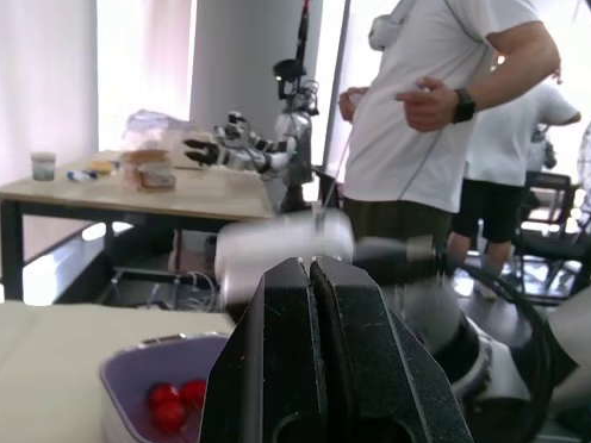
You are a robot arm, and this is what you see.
Query: Does the fruit at [169, 416] measure more than 6 cm in width?
Result: no
Query: In which horizontal direction must the fruit at [169, 416] be translated to be centred in the frame?
Result: right
Query: Looking through the camera, how would the fruit at [169, 416] have to move, left/right, up/down and forward/back, to end up at the glossy red pinched cherry at [163, 392]?
Result: 1.0 cm left / 1.3 cm up / 2.4 cm forward
